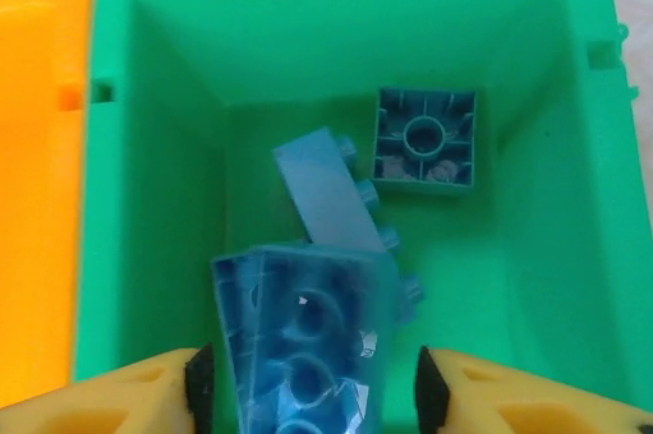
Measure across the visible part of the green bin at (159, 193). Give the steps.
Real size ≈ 12.0 cm
Edge pixels: (80, 243), (643, 183)
Size in pixels = √((643 - 80)² + (243 - 183)²) = 566 px
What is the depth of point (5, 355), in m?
0.191
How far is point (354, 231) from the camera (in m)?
0.150
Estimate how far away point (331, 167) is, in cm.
15.5
